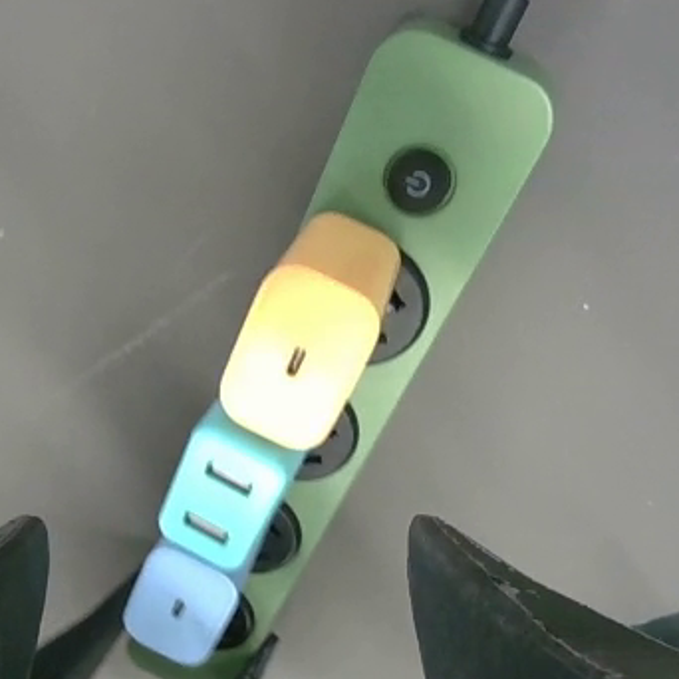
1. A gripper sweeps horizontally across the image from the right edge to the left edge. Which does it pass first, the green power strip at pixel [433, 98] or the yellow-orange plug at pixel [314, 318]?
The green power strip
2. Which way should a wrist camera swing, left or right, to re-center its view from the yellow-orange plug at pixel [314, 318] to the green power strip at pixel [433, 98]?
Right
